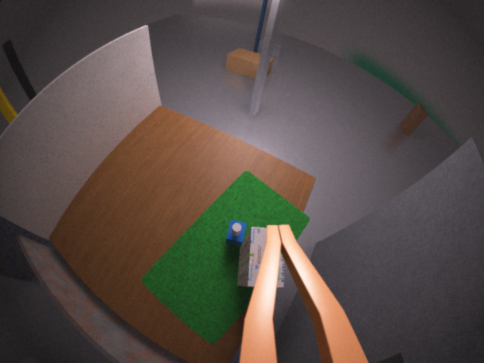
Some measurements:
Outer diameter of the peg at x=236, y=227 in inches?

1.0 inches.

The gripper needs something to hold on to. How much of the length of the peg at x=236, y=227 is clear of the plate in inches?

2.0 inches.

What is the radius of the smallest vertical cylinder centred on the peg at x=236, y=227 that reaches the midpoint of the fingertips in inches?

4.6 inches.

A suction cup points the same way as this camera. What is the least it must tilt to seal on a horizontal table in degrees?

30 deg.

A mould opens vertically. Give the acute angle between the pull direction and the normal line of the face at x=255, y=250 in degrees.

0 deg.

